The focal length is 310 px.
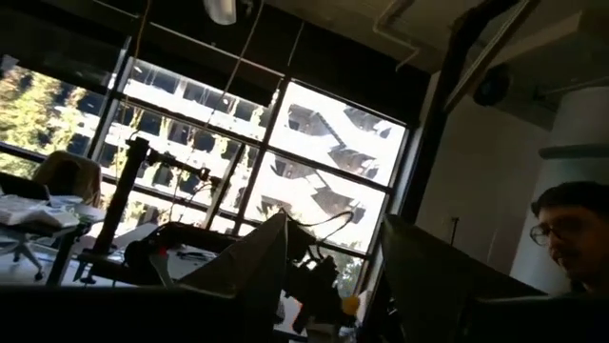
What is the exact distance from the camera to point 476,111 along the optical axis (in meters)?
3.388

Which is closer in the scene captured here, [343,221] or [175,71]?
[175,71]

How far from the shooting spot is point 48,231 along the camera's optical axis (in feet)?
5.569

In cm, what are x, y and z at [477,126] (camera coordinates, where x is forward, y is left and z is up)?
(338.2, -187.6, 53.2)

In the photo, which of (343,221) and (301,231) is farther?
(343,221)

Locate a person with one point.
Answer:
[571, 229]

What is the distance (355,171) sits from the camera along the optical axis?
12.068ft

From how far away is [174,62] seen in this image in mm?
3204

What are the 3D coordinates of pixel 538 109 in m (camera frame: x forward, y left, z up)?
(3.121, -2.363, 0.668)

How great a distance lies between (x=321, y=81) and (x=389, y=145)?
3.658 feet

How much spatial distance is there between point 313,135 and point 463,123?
1.675 m

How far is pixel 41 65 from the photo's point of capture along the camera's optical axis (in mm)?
2999

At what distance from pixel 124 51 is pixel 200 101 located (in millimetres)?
871

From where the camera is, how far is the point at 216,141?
134.29 inches

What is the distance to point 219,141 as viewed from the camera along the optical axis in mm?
3417

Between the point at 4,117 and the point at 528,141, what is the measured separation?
5.360 metres

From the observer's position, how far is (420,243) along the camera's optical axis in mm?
81

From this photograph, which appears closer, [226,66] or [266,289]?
[266,289]
